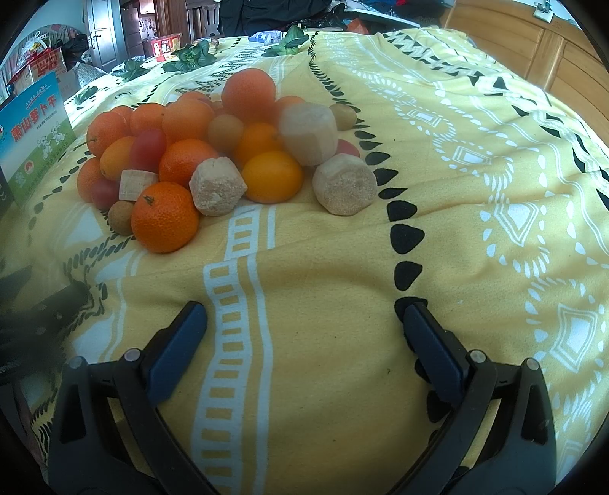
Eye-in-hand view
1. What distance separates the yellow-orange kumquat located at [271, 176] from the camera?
about 12.9 centimetres
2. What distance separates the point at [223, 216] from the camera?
about 13.0 centimetres
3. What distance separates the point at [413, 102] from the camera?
about 24.5 centimetres
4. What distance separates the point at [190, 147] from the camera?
about 12.5 centimetres
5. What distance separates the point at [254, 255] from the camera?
about 10.5 centimetres
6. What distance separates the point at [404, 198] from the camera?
about 12.2 centimetres
